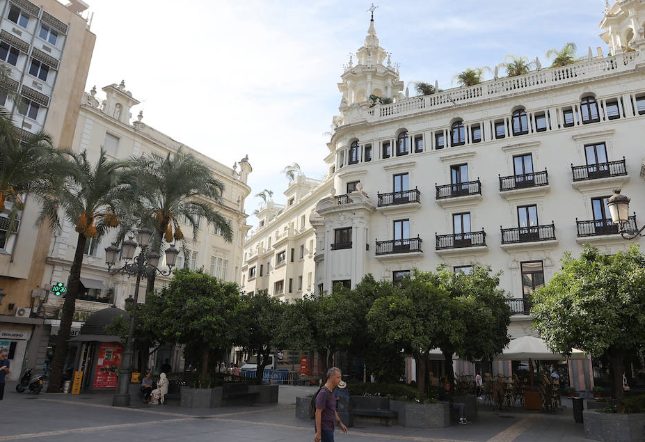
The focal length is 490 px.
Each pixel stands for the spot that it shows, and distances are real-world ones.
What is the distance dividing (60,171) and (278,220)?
38622 millimetres

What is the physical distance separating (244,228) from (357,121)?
20205mm

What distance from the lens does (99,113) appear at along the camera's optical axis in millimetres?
37130

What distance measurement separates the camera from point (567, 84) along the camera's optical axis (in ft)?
95.0

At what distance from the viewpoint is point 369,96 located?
125ft

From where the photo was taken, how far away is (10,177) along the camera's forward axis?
21.2m

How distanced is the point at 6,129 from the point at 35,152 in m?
2.06

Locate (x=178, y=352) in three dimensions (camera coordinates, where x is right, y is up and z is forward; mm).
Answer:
(-10832, -9896, 38380)

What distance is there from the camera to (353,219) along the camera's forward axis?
3234 cm

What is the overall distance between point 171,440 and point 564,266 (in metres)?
12.0

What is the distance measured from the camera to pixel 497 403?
23.2 meters

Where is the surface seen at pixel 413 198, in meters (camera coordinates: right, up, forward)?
(5.95, 1.52, 31.48)

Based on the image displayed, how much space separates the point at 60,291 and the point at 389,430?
2660 centimetres

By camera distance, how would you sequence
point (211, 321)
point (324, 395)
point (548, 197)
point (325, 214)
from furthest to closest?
1. point (325, 214)
2. point (548, 197)
3. point (211, 321)
4. point (324, 395)

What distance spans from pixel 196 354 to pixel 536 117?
941 inches

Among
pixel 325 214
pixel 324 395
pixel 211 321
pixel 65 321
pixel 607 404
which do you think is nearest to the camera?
pixel 324 395

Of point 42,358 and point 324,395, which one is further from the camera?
point 42,358

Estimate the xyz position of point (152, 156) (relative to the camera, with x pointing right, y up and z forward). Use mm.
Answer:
(-13060, 5065, 38503)

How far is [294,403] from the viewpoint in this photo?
23719 mm

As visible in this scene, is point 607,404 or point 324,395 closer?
point 324,395

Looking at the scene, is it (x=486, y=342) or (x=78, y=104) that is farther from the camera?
(x=78, y=104)

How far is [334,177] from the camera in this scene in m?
37.8

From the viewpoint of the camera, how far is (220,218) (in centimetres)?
2753
